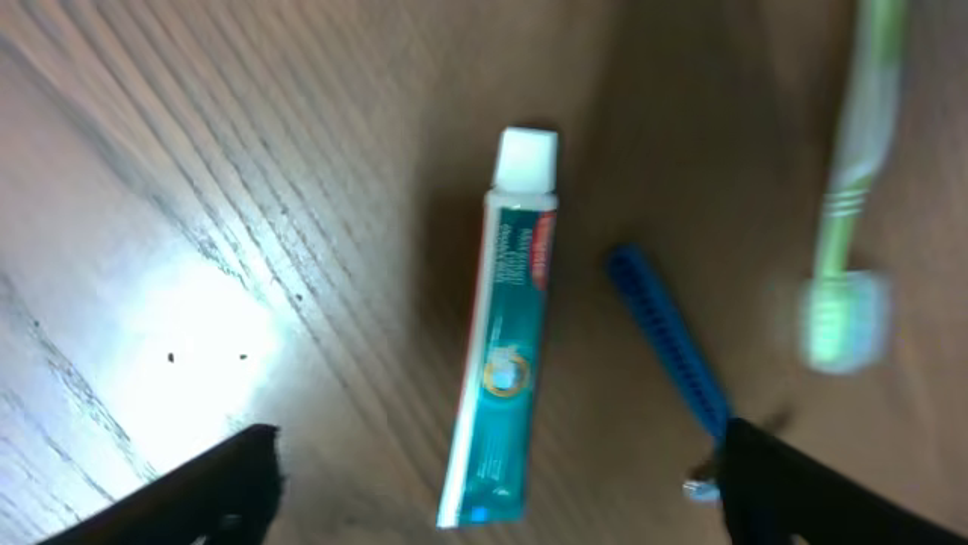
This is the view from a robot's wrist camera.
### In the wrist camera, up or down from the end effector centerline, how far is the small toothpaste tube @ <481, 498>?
down 8.3cm

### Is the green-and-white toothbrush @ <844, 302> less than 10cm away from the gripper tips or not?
no

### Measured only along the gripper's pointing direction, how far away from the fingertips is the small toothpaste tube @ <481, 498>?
5.6cm

